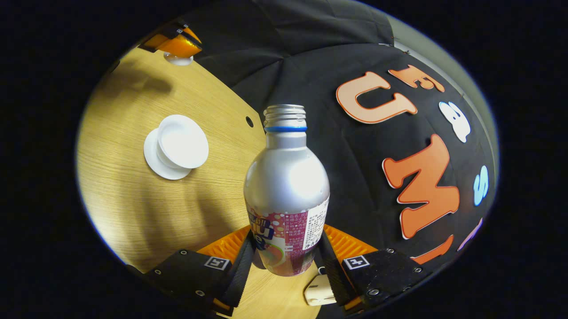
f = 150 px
camera range to the spot at <296, 139> (mm): 88
the spot at <208, 134> depth estimate (mm): 329
depth at the spot at <203, 210> (mm): 220
the spot at <356, 215> distance from lens (mm): 428
distance camera to the spot at <342, 143> (mm): 490
the spot at <370, 148> camera distance (mm): 441
the spot at <250, 178> distance from lens (mm): 91
direct distance the spot at <296, 139>–the spot at <370, 148> (mm): 462
